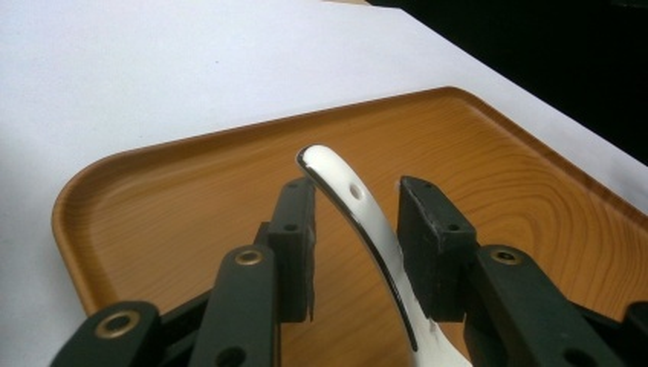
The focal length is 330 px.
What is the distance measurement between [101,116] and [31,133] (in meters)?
0.031

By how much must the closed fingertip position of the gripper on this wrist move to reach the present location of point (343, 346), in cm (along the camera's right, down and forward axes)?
(-0.2, 5.6, 1.6)

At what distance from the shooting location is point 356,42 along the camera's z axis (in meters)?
0.393

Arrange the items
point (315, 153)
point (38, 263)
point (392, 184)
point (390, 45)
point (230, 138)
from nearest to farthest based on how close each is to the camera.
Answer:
1. point (315, 153)
2. point (38, 263)
3. point (230, 138)
4. point (392, 184)
5. point (390, 45)

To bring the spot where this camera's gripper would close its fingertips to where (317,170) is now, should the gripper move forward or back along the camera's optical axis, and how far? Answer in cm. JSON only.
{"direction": "back", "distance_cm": 2.5}

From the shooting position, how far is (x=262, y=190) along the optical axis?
0.565 feet

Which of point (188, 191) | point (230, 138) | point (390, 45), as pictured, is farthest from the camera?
point (390, 45)

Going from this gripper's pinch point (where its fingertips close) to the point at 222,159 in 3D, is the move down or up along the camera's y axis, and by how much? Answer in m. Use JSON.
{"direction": "up", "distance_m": 0.020}

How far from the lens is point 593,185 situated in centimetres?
30.5

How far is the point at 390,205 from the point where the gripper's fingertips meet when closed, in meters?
0.091

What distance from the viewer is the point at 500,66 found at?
1094mm

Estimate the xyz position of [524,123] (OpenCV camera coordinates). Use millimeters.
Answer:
(242, -73, 398)

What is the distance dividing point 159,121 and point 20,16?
12.3 centimetres

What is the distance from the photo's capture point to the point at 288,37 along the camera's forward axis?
0.332 meters

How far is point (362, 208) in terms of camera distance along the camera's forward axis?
3.62 inches

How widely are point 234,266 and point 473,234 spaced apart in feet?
0.168

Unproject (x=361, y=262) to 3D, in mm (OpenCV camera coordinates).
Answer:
(18, 38, 162)

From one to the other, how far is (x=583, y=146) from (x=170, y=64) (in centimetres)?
46.8

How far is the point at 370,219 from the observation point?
93mm

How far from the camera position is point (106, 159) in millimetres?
139

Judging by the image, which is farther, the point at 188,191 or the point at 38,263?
the point at 188,191

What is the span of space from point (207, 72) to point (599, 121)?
43.23 inches

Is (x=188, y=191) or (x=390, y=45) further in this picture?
(x=390, y=45)

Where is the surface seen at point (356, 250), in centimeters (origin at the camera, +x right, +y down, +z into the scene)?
(1.6, 3.3, 16.6)

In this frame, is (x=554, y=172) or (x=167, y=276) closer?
(x=167, y=276)

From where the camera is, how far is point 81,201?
0.130 meters

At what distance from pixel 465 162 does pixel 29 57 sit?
0.298 meters
